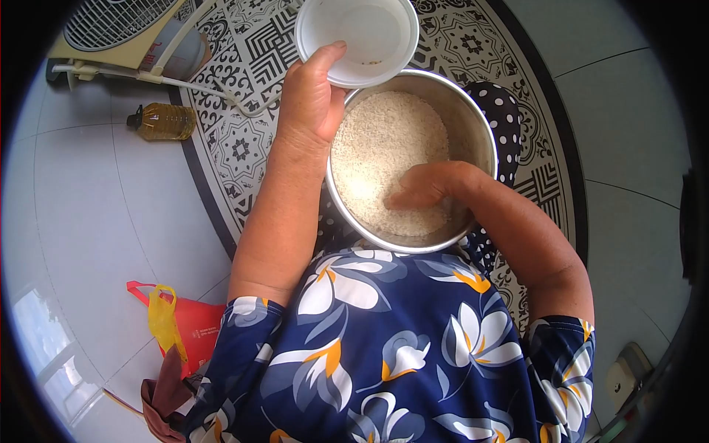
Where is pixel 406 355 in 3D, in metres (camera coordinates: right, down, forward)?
(0.052, 0.118, 0.179)

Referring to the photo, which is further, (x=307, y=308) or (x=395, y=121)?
(x=395, y=121)

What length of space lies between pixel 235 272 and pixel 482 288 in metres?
0.29

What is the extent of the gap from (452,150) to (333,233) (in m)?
0.27

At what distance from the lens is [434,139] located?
0.35 meters

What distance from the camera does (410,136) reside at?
13.16 inches

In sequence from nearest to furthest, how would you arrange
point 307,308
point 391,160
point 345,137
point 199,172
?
1. point 307,308
2. point 345,137
3. point 391,160
4. point 199,172

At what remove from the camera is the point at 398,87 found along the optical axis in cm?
28.7

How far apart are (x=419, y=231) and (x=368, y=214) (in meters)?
0.08

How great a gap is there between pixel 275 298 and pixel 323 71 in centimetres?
23.9

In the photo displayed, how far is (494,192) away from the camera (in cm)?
21.9

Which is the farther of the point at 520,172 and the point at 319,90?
the point at 520,172

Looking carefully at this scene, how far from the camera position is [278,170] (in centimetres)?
20.7

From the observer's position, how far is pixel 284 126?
0.19 metres

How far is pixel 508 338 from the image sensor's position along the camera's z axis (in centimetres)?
16.0

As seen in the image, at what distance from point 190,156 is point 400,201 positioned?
39.22 inches

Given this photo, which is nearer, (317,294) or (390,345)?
(390,345)

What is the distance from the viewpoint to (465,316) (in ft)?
0.65

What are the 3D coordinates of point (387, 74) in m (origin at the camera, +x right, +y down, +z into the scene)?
(0.033, -0.132, 0.164)

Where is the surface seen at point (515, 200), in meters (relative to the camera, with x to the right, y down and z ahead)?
(0.187, -0.030, 0.206)

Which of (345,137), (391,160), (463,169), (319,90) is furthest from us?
(391,160)

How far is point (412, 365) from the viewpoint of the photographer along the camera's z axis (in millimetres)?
168

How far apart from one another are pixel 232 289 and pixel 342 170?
222 millimetres
